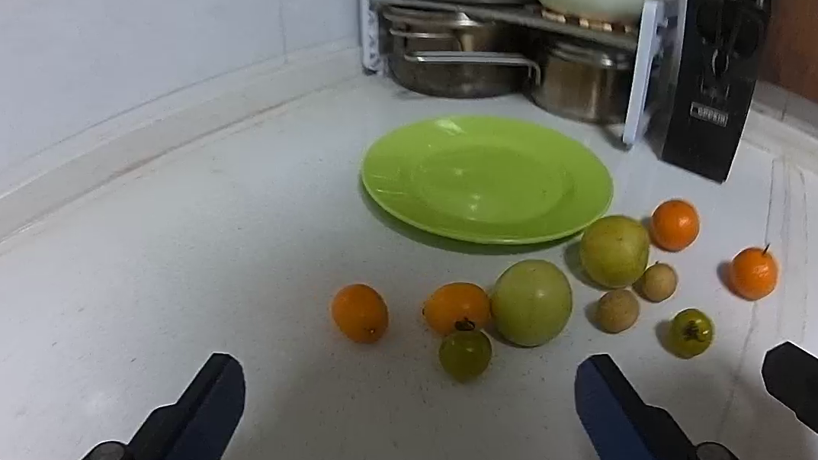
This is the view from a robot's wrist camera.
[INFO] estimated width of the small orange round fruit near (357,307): 3 cm
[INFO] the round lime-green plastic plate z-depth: 42 cm
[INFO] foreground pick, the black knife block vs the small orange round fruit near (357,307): The small orange round fruit
